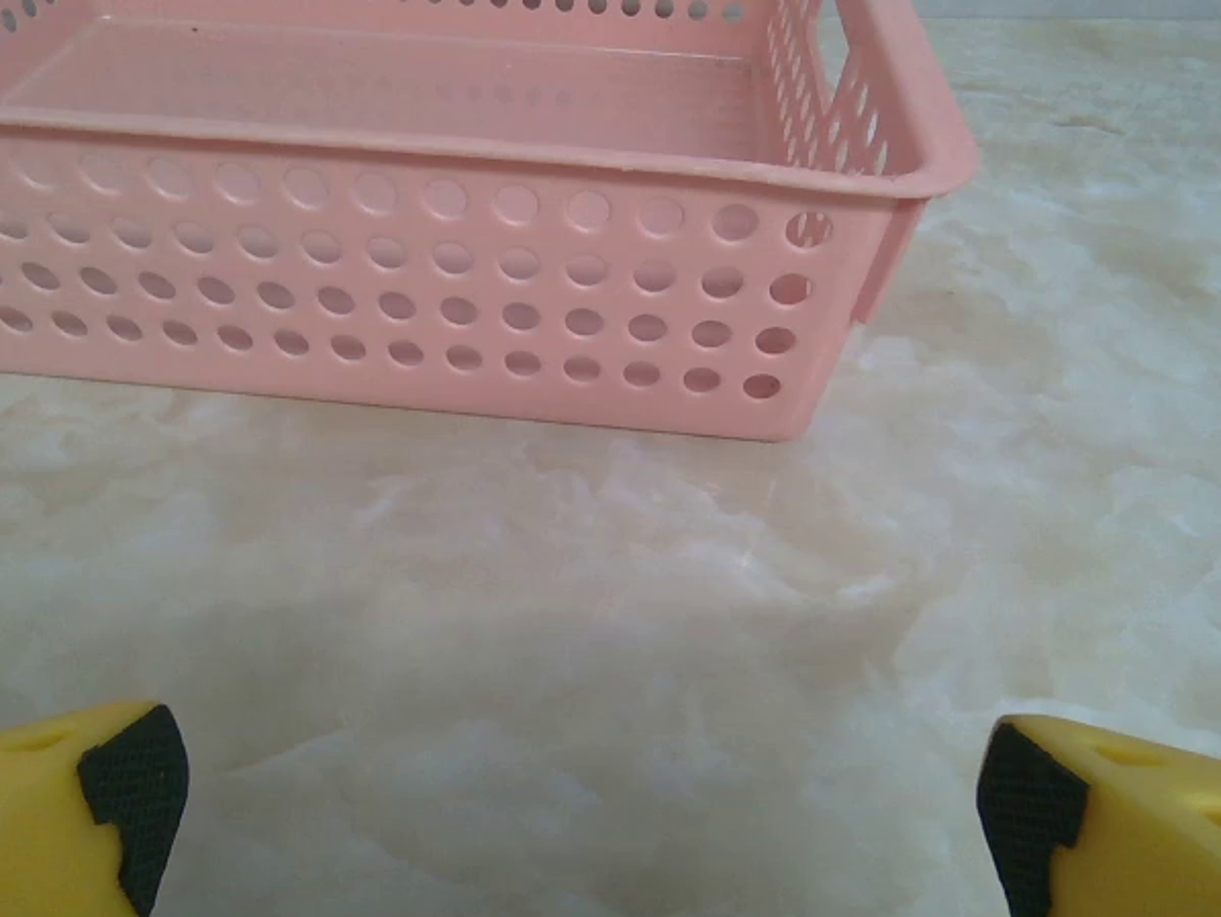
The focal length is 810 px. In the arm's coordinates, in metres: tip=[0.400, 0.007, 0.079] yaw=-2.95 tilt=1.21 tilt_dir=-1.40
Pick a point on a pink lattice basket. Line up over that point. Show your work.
Pink lattice basket: at (448, 307)
Going straight down, the gripper lands at: (561, 903)
Gap right in the image ≈ -0.030 m
Gap up in the image ≈ 0.116 m
Image right, in the arm's axes = (cos(yaw), sin(yaw)) = (cos(-2.95), sin(-2.95)) = (-0.982, -0.190)
Image up, in the arm's axes = (-sin(yaw), cos(yaw)) = (0.190, -0.982)
Move = gap right × image right + gap up × image up = -0.030 × (-0.982, -0.190) + 0.116 × (0.190, -0.982) = (0.052, -0.108) m
New position = tip + move = (0.400, 0.007) + (0.052, -0.108) = (0.452, -0.101) m
Length of the move = √(0.052² + (-0.108)²) = 0.120 m
Already lined up (within 0.02 m)? 0.120 ≥ 0.02, so no
